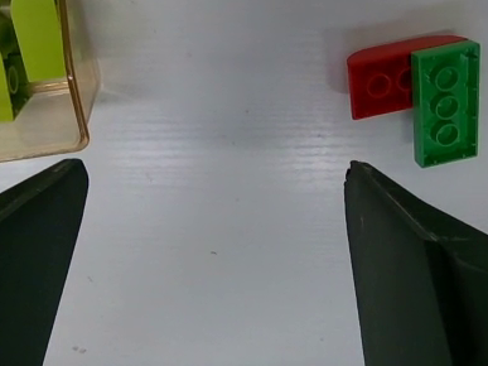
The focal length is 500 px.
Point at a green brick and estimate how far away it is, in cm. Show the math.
Location: (445, 104)
Opposite edges: (412, 103), (478, 103)
Size in pixels = 478 − 412 = 66 px
Actual size ≈ 3.6 cm
Distance from the camera = focal length × actual size / size in pixels = 500 × 3.6 / 66 = 27.3 cm
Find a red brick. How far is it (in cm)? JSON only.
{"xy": [378, 78], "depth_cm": 25.5}
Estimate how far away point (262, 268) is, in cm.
31.8
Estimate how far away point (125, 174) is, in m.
0.283
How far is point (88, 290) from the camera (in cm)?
31.1
